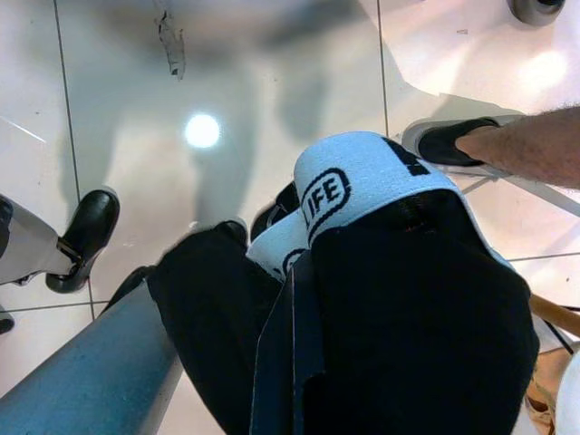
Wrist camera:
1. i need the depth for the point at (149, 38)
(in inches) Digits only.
26
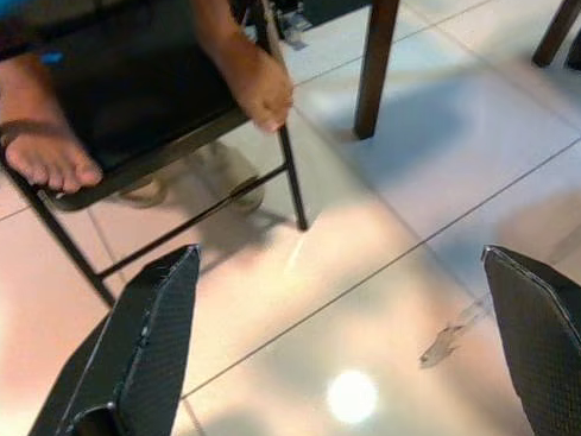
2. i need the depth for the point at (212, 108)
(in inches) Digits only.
29
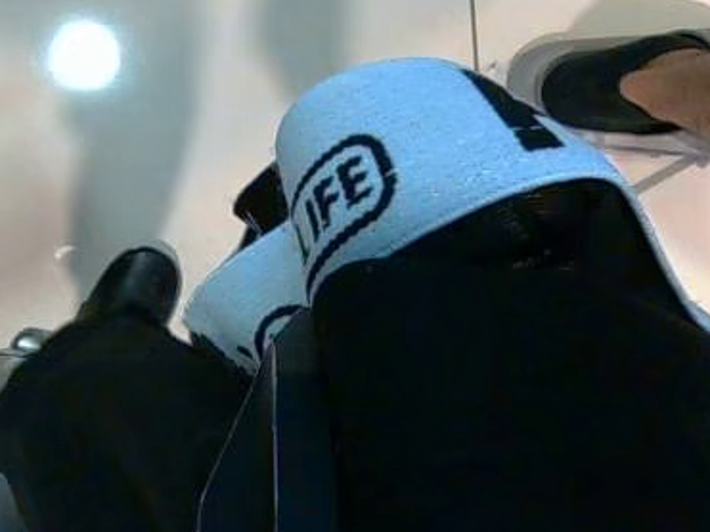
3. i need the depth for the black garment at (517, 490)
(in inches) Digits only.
3
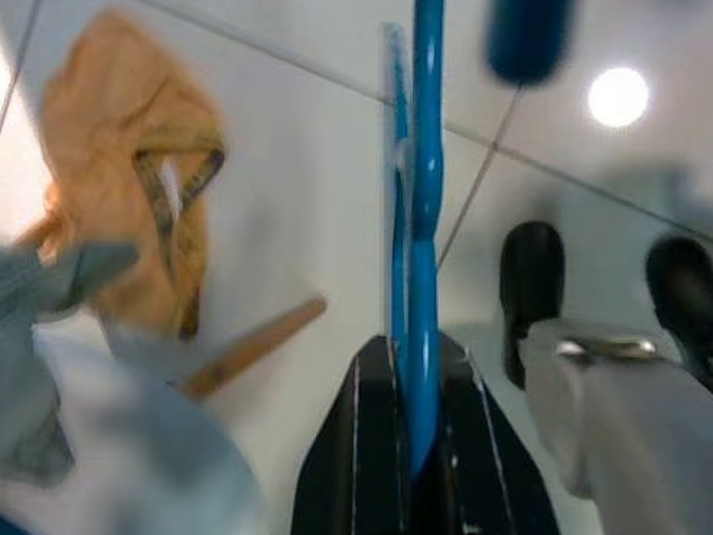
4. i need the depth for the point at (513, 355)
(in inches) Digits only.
27
